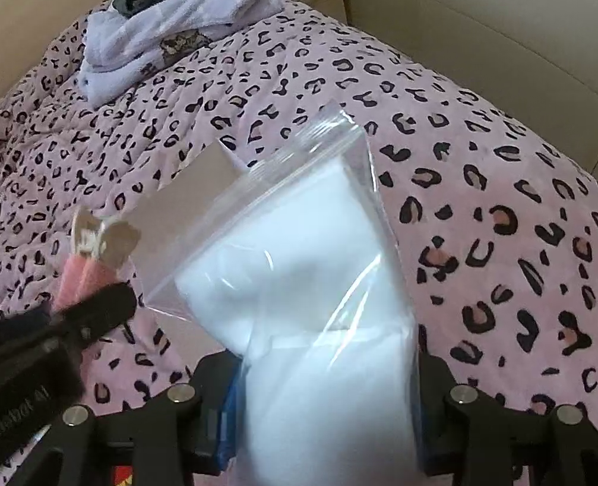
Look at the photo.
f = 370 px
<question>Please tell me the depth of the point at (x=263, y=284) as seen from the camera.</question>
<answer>4 inches</answer>
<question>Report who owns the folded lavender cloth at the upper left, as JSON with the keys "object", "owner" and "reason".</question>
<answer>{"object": "folded lavender cloth", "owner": null, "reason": "The photo doesn't show who owns it, so I can't tell."}</answer>
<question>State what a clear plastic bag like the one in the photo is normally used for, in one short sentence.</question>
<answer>It is normally used to store or carry items while keeping them clean and visible.</answer>
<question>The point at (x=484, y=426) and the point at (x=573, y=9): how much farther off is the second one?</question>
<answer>19 inches</answer>
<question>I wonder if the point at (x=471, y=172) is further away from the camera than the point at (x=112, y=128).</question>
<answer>No</answer>
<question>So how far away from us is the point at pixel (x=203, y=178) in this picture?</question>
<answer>11 inches</answer>
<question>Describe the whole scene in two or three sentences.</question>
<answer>A black robotic gripper is at the bottom of the view, with a clear plastic bag holding something soft and white between its jaws. Below it is a pink fabric surface with a dark leopard-spot pattern, where a flat beige item and a pink object with a pale top also lie. A folded pale lavender towel or cloth sits at the upper left, and a plain beige surface is visible at the upper right.</answer>
